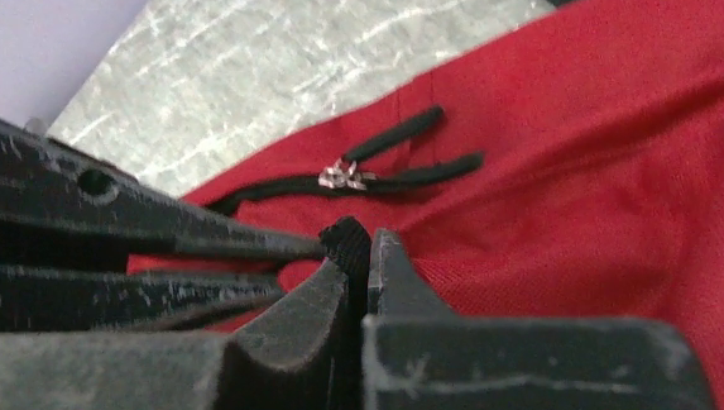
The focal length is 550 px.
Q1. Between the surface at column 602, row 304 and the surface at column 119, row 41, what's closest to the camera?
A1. the surface at column 602, row 304

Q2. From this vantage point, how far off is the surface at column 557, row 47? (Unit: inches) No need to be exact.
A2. 8 in

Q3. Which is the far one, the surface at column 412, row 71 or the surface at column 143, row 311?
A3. the surface at column 412, row 71

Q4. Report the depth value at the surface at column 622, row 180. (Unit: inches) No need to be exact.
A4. 6 in

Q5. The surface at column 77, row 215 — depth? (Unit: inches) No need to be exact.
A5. 5 in

